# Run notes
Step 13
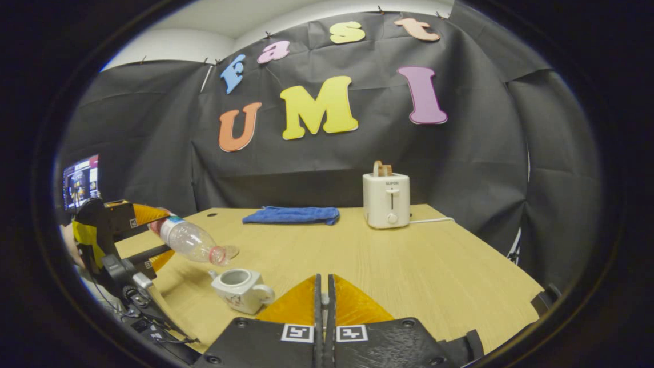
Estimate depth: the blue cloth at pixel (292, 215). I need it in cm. 62.6 cm from the camera.
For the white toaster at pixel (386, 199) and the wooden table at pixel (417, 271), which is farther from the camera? Looks like the white toaster.
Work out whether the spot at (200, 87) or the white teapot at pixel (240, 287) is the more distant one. Probably the spot at (200, 87).
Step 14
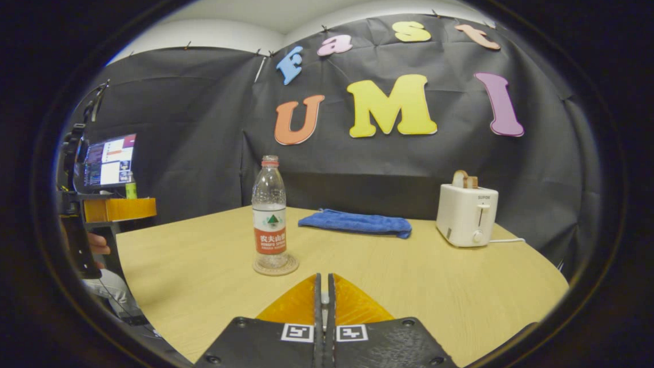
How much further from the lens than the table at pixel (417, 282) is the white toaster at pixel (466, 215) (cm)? About 9.4 cm further away.
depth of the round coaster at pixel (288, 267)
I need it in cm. Approximately 29.6 cm.
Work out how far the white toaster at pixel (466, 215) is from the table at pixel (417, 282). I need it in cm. roughly 22.6 cm
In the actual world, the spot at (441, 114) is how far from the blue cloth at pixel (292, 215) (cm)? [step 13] About 70.5 cm, straight-line.
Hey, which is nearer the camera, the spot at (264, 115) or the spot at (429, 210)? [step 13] Going with the spot at (429, 210).
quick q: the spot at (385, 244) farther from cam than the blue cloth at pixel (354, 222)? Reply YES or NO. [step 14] NO
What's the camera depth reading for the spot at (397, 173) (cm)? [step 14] It's roughly 63.0 cm from the lens.
